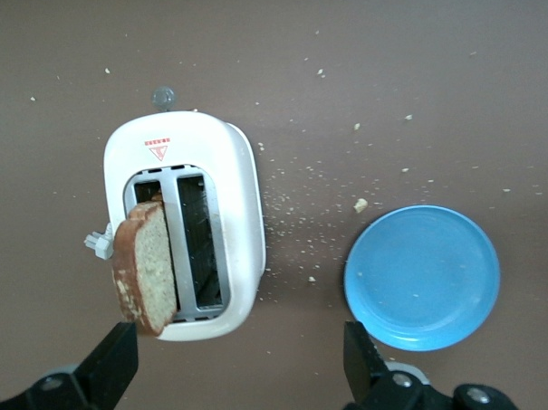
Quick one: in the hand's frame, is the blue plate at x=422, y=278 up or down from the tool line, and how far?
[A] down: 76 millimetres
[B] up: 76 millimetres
A
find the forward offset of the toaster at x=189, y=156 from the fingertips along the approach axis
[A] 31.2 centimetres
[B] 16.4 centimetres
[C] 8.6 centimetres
B
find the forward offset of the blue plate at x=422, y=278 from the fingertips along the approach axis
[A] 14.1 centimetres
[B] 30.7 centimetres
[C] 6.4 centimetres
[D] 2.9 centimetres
B
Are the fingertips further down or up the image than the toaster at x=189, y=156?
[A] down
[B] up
A
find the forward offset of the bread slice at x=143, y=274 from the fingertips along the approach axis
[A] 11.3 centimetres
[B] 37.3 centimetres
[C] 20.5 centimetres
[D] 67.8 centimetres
A
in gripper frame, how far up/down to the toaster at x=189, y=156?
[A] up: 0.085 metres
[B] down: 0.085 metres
A
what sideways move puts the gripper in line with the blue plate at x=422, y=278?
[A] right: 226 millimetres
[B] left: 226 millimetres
A
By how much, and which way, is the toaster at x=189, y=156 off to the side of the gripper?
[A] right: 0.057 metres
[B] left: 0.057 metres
B
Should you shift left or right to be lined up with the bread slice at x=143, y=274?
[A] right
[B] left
B
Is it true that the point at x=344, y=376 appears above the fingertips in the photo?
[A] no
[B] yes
A
